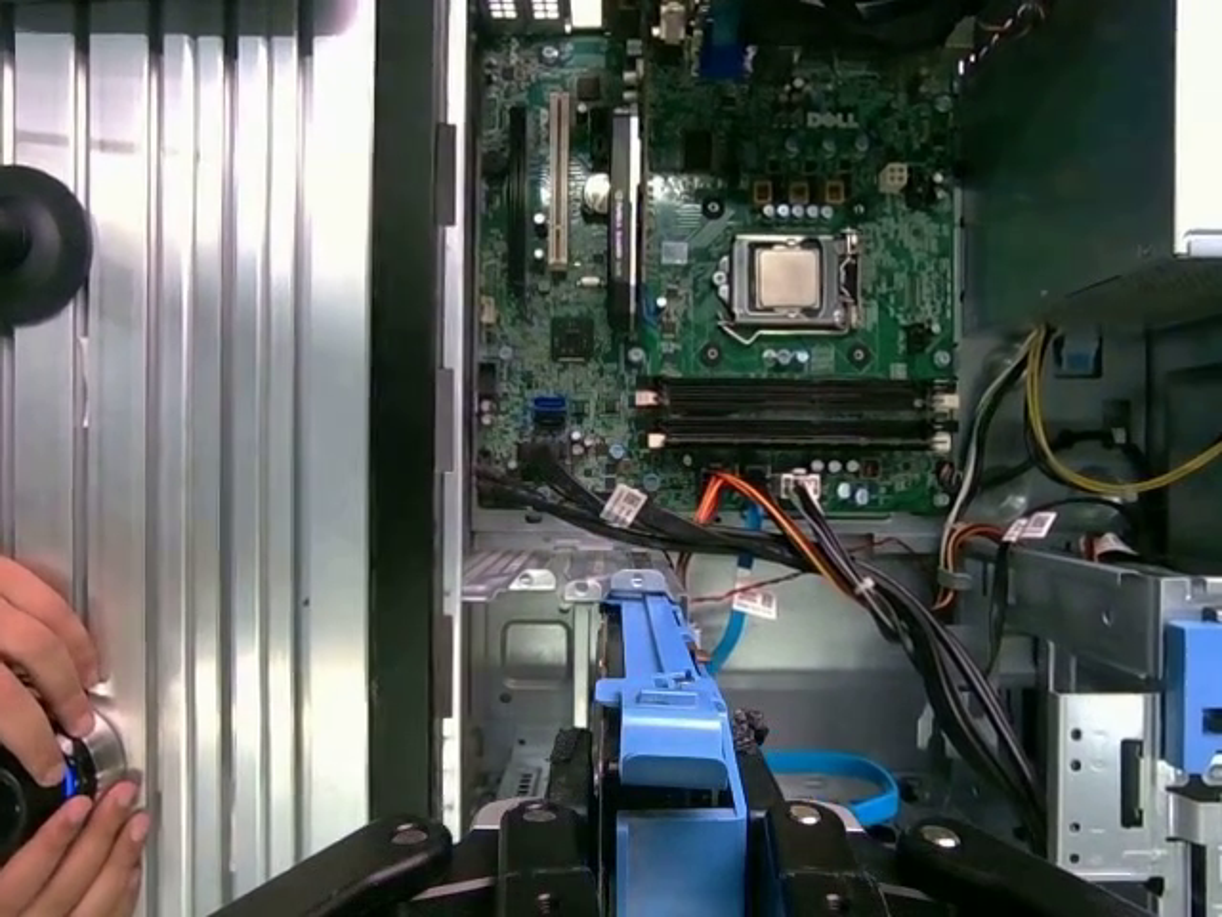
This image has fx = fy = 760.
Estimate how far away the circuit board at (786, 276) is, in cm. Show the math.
Physical size ≈ 24.2 cm
Edges: (481, 270), (954, 280)
Size in pixels = sqrt((954 - 481)^2 + (280 - 270)^2) = 473 px
Distance = focal length * physical size / size in pixels = 760 * 24.2 / 473 = 38.9 cm
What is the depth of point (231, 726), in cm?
40.4
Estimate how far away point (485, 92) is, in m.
0.384
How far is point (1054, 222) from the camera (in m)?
0.313
